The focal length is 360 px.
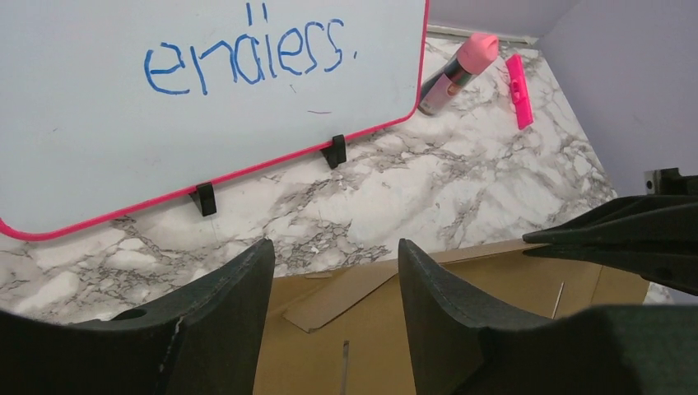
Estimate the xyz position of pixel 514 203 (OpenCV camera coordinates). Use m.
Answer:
(0.245, 0.003, 0.538)

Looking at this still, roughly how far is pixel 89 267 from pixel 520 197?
1.787 feet

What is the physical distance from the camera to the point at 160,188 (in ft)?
0.957

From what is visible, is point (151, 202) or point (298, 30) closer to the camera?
point (151, 202)

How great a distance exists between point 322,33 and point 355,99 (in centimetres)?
8.0

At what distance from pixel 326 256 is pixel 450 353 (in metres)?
0.303

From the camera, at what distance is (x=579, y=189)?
63.5 centimetres

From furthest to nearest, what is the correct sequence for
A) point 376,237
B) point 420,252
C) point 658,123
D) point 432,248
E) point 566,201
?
1. point 658,123
2. point 566,201
3. point 432,248
4. point 376,237
5. point 420,252

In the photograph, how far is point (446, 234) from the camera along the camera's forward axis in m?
0.455

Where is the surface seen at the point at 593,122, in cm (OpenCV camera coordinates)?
(50.2, -16.5, 73.3)

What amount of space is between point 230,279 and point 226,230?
9.98 inches

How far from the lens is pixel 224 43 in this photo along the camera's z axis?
27.6 centimetres

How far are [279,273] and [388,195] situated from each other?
0.549 ft

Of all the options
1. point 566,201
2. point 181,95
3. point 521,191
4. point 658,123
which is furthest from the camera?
point 658,123

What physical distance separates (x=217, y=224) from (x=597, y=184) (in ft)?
2.245

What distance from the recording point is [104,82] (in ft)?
0.780

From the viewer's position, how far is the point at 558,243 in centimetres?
24.2

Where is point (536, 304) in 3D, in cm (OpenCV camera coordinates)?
(16.7, 9.4, 32.2)

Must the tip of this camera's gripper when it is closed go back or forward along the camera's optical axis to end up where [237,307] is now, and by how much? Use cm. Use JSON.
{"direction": "back", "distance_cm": 5.1}

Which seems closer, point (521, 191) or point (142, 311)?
point (142, 311)

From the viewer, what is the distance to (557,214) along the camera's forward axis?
577mm

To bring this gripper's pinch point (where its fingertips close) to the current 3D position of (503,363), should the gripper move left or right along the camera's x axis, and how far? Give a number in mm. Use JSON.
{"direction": "right", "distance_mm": 29}

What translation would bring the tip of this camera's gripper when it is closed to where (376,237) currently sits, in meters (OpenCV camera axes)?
(0.035, 0.022, 0.257)

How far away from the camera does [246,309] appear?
0.106 m

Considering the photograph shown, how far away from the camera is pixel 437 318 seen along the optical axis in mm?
83

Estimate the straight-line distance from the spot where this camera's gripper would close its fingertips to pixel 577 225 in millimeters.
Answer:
201

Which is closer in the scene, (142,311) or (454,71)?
(142,311)
